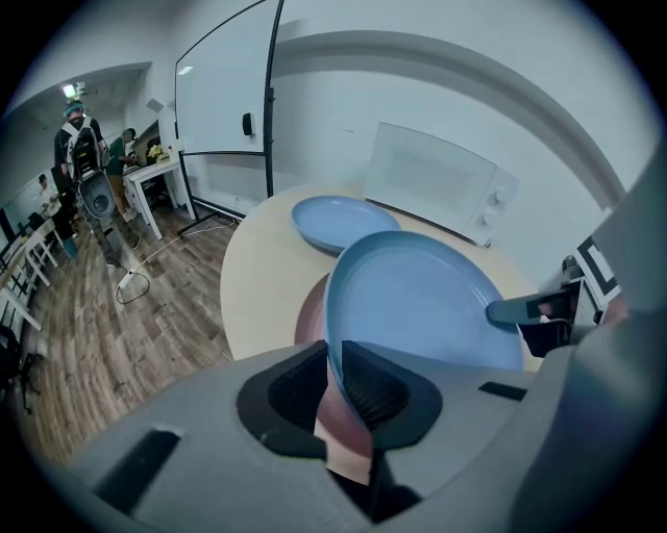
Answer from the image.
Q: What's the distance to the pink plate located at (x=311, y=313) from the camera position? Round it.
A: 17 cm
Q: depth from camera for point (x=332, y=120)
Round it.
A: 69 cm
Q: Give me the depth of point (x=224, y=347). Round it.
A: 74 cm
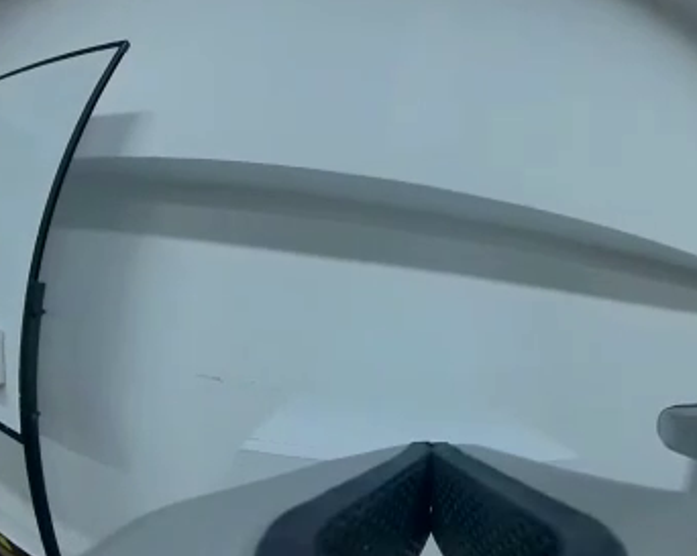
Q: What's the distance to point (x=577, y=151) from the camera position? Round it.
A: 62 cm
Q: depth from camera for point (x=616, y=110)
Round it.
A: 64 cm
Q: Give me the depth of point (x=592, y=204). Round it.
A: 60 cm
